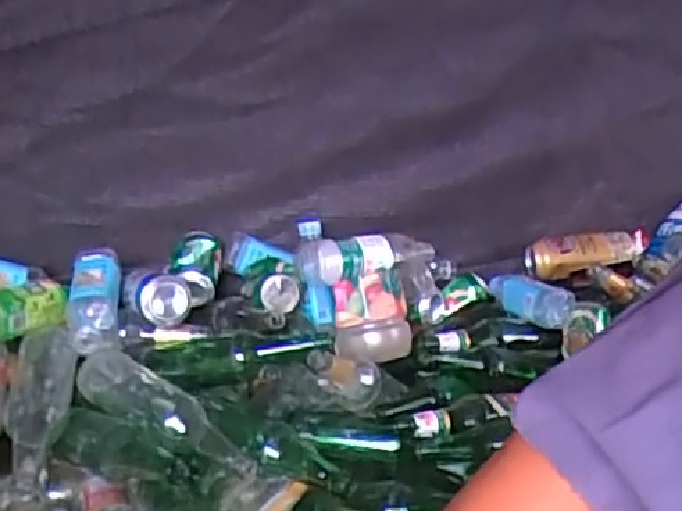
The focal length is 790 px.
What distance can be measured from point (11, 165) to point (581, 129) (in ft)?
2.704

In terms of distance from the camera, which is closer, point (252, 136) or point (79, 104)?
point (79, 104)

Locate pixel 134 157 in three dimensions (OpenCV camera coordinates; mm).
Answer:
(-286, -135, 1099)

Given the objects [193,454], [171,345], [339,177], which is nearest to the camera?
[193,454]

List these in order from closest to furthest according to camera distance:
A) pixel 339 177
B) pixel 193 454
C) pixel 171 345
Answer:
pixel 193 454, pixel 171 345, pixel 339 177

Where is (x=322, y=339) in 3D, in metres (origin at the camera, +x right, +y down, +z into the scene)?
(-0.023, 0.107, 1.000)

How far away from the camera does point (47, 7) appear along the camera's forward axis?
0.989 metres

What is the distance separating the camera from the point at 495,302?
1241 millimetres

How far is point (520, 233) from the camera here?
1.265 metres

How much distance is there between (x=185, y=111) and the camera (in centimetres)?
109.6

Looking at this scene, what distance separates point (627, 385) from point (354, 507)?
2.292ft

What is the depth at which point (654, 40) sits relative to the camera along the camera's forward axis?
120.1 cm

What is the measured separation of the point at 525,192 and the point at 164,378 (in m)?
0.620

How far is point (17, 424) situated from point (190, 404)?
18.9 cm

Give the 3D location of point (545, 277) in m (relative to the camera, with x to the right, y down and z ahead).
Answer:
(0.325, 0.034, 1.241)

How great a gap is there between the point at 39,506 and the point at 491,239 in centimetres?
75.0

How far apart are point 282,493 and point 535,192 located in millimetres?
618

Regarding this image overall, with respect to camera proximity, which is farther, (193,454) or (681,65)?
(681,65)

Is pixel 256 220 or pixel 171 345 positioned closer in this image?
pixel 171 345

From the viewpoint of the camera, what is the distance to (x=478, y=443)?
0.965 metres

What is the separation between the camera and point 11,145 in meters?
1.066

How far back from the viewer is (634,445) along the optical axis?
280 mm

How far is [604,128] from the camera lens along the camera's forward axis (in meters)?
1.206
